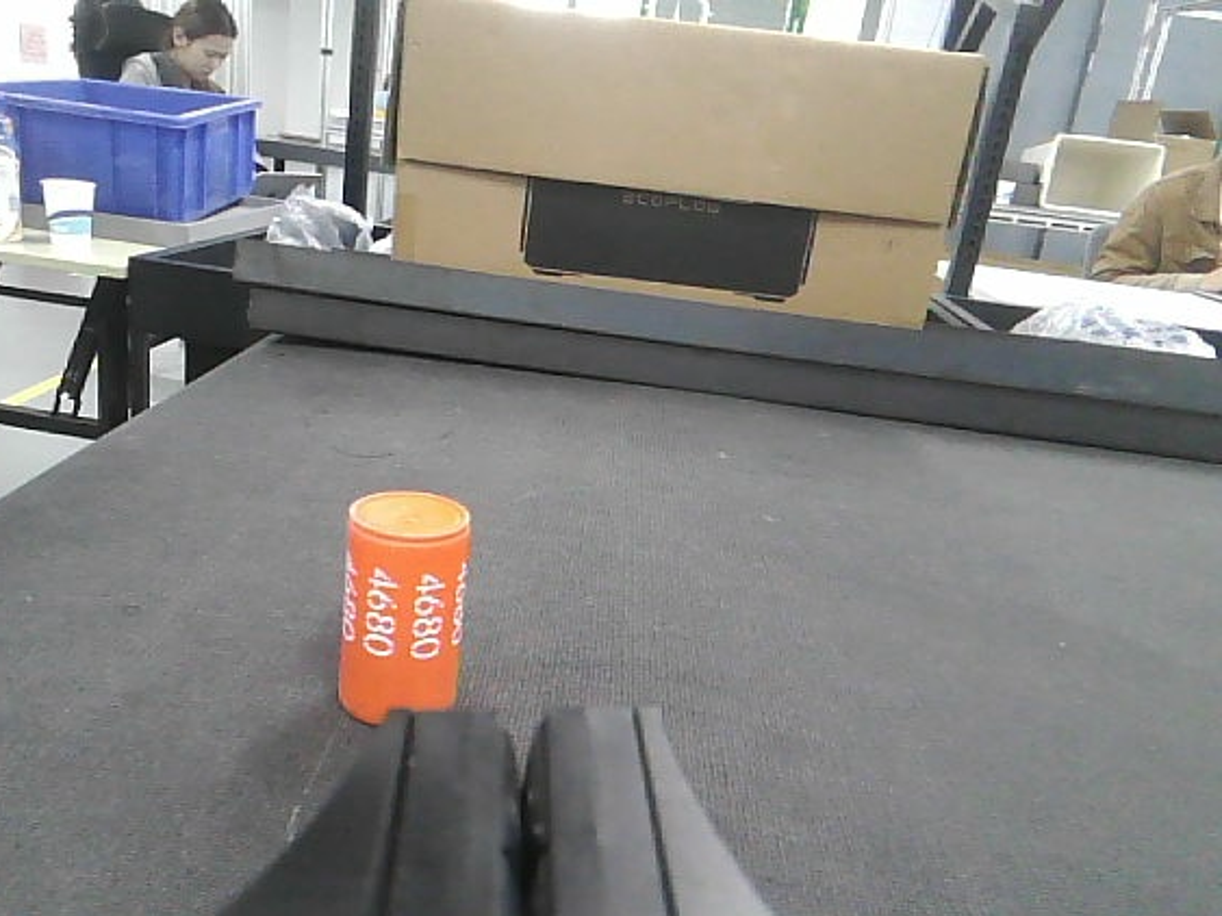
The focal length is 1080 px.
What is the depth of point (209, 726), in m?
0.401
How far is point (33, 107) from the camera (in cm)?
152.2
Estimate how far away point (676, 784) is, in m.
0.097
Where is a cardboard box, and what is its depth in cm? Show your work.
Position in the image: (747, 168)
Edge pixels: (397, 129), (956, 192)
Size in the image = √((956 − 397)² + (192 − 129)²) = 563 px
Real size ≈ 46.3 cm
Distance from the camera = focal length × real size ÷ size in the image = 1080 × 46.3 ÷ 563 = 88.8 cm
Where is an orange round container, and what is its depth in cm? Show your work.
Position in the image: (409, 537)
Edge pixels: (344, 603), (463, 613)
Size in the image = √((463 − 344)² + (613 − 603)²) = 119 px
Real size ≈ 4.4 cm
Distance from the camera = focal length × real size ÷ size in the image = 1080 × 4.4 ÷ 119 = 39.9 cm
